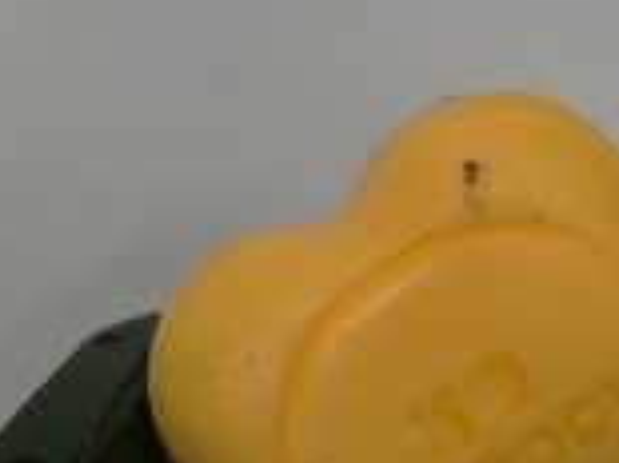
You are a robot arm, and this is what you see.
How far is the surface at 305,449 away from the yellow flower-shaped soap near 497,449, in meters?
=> Roughly 0.015 m.
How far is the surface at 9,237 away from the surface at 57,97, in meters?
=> Roughly 0.029 m.
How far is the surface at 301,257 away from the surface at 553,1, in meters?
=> Roughly 0.119 m.
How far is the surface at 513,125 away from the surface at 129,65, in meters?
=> Roughly 0.115 m.
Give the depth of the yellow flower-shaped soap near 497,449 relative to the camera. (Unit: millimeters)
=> 64 mm.
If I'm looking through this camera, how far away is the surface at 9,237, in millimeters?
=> Roughly 161 mm from the viewpoint.
